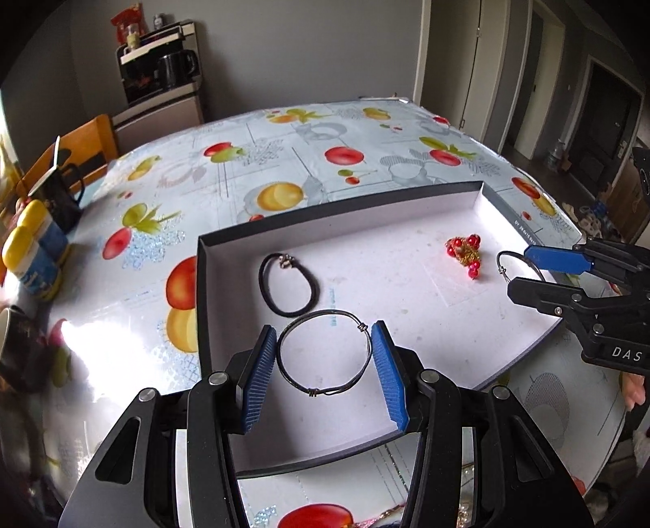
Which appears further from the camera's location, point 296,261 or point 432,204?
point 432,204

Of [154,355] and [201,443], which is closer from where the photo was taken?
[201,443]

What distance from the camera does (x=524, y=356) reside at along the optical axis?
0.11 m

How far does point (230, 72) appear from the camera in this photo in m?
0.90

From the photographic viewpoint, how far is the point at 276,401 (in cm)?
14.1

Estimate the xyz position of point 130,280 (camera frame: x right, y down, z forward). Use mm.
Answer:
(-201, 12, 201)

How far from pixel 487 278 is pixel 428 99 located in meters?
2.12

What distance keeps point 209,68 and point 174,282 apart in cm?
125.9

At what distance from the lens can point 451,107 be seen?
5.647 ft

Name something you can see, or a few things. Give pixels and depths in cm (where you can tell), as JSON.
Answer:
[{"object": "shallow dark box", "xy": [341, 205], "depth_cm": 20.1}, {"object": "black cord bracelet", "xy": [289, 284]}, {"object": "thin wire bangle", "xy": [287, 366]}]

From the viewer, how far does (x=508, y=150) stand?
216.3cm

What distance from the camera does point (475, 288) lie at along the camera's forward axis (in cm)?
18.9

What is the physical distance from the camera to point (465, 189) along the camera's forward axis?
230mm

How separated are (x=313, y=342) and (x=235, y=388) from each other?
3.80 inches

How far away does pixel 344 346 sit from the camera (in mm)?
164

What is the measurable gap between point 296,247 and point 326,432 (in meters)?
0.15

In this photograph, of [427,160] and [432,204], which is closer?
[432,204]

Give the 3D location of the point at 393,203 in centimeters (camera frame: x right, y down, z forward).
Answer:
(6.1, -5.9, 21.6)
